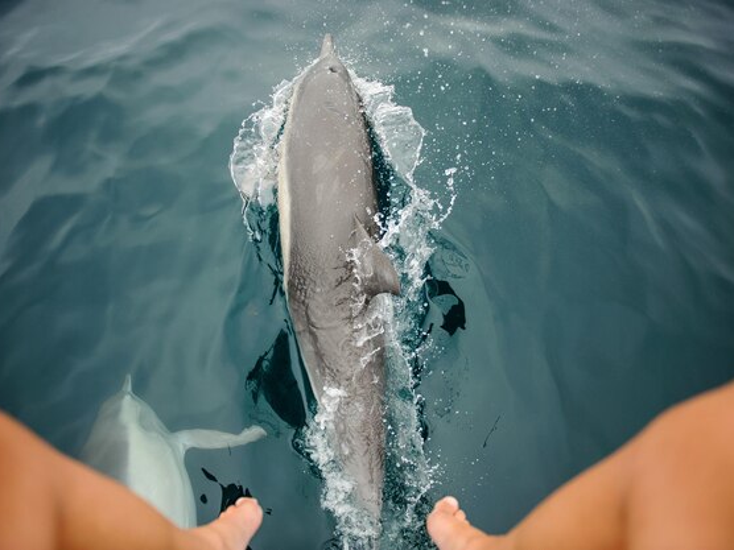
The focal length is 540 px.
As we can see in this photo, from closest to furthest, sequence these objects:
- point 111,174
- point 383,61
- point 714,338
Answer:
point 714,338 < point 111,174 < point 383,61

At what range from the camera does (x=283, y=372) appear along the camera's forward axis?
4342mm

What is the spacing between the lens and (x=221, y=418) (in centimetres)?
419

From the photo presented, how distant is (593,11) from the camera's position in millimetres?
7839

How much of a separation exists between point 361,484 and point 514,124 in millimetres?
4422

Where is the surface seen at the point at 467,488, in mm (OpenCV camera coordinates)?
(706, 1498, 3782)

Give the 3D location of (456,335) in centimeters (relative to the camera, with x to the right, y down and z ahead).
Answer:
(74, 51, 450)

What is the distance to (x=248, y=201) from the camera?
5401mm

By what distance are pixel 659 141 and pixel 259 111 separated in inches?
180

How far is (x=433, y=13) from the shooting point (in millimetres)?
7683

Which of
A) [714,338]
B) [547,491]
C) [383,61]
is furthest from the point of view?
[383,61]

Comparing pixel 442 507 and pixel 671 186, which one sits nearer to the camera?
pixel 442 507

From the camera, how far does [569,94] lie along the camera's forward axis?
6.56 m

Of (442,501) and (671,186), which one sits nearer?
(442,501)

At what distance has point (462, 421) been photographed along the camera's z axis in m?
4.07

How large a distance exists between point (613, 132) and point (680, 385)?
3.11 m

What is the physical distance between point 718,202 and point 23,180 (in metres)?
7.27

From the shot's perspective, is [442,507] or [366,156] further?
[366,156]

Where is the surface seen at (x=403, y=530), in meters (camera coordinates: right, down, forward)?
(0.23, 1.62, 3.41)

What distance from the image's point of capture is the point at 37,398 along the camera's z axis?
165 inches

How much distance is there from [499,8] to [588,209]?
4023 millimetres

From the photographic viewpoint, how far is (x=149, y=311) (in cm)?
471

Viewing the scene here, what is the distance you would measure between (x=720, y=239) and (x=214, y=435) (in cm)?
504
